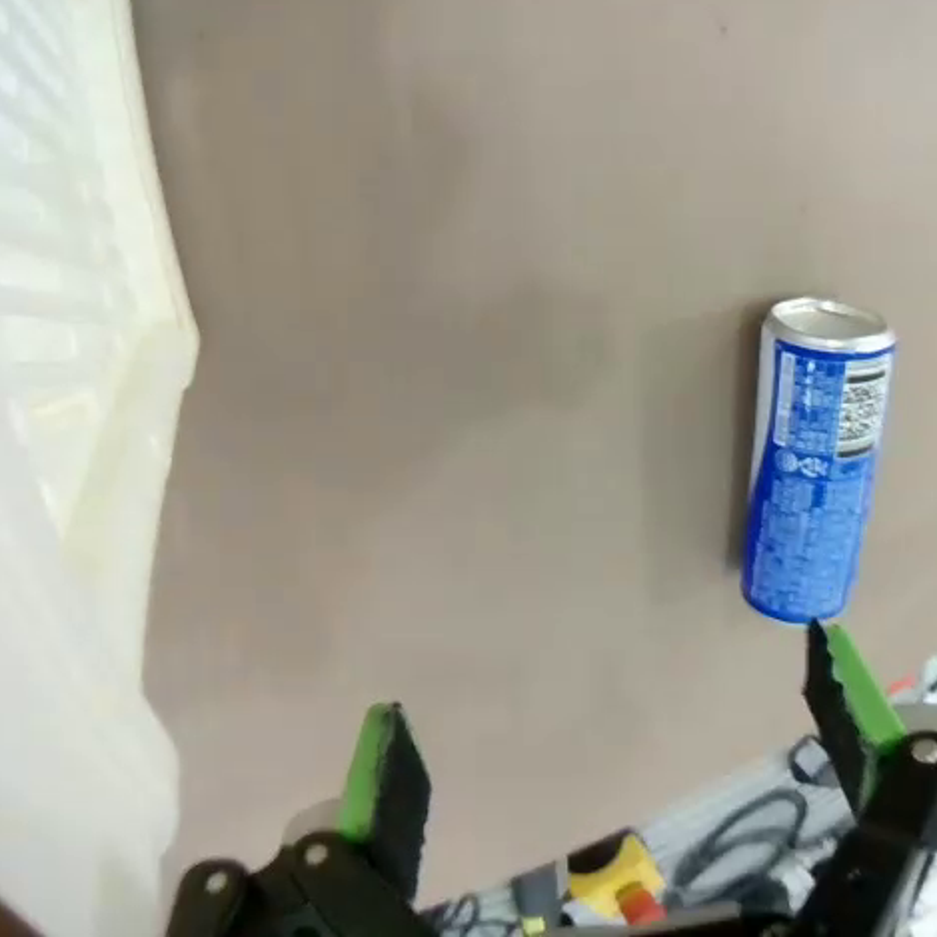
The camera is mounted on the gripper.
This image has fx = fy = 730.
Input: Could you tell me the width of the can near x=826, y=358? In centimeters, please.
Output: 4.9 cm
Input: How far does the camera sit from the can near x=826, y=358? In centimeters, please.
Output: 24.7 cm
